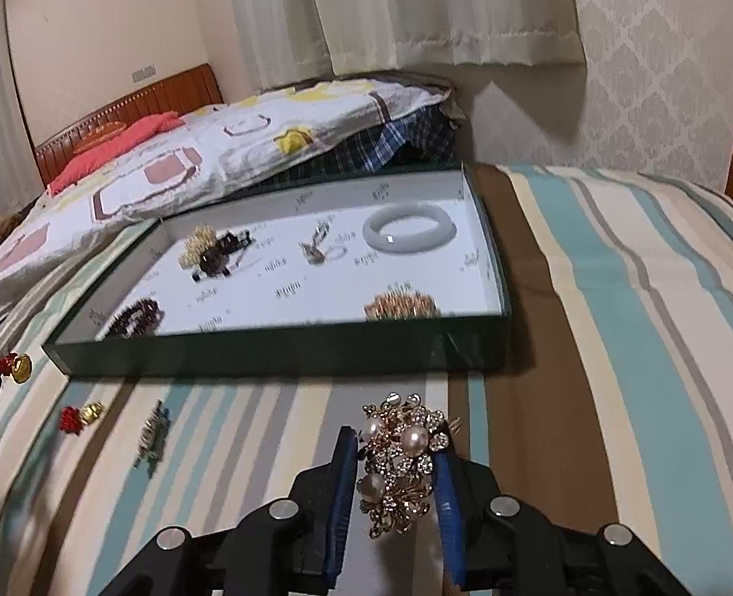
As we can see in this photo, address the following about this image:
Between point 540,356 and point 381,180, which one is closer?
point 540,356

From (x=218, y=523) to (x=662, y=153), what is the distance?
0.864m

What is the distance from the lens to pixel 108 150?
1.647 metres

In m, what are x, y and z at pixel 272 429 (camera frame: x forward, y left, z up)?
(0.165, 0.045, -0.060)

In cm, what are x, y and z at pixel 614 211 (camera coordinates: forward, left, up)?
(27.2, -21.4, 8.3)

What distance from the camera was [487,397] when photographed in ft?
0.513

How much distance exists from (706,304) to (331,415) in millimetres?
243

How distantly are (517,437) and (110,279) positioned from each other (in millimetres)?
357

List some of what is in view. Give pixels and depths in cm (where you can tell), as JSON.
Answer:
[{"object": "small ring", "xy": [317, 250]}, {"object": "dark red bead bracelet", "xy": [135, 317]}, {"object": "white bangle", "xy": [409, 228]}, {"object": "silver rhinestone brooch", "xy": [151, 437], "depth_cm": 16.1}]

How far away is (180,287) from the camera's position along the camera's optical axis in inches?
11.64

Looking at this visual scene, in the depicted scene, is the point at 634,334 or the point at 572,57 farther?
the point at 572,57

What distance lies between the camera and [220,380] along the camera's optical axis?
19.7 centimetres

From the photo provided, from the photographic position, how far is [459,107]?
2.999 feet

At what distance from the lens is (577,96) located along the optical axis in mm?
635

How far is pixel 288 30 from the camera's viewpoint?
1081 millimetres

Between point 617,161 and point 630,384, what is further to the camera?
point 617,161

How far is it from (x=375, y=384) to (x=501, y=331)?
0.064 metres

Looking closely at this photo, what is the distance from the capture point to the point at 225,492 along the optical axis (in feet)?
0.460
